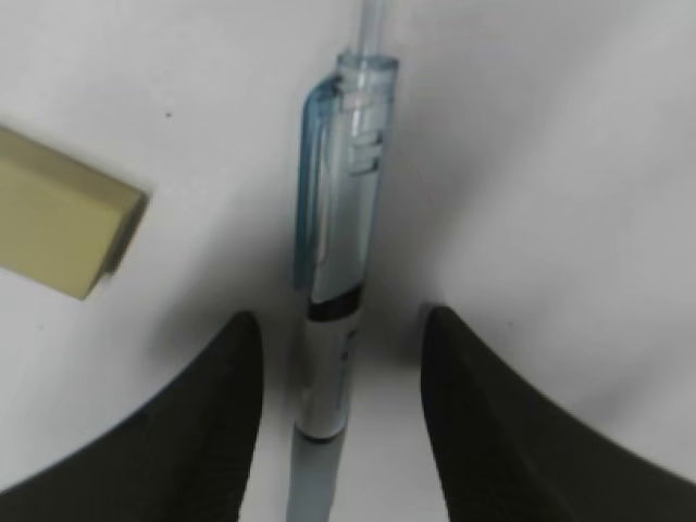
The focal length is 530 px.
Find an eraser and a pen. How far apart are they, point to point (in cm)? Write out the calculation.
Eraser: at (60, 228), depth ~ 9.0 cm
Pen: at (338, 262), depth ~ 9.5 cm
Offset across the image ~ 4.7 cm
Depth offset = 9.5 - 9.0 = 0.5 cm
Distance = sqrt(offset across the image**2 + depth offset**2) = sqrt(4.7**2 + 0.5**2) = 4.7 cm
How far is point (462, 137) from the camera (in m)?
0.10
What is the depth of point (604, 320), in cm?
11.6
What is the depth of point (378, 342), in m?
0.12
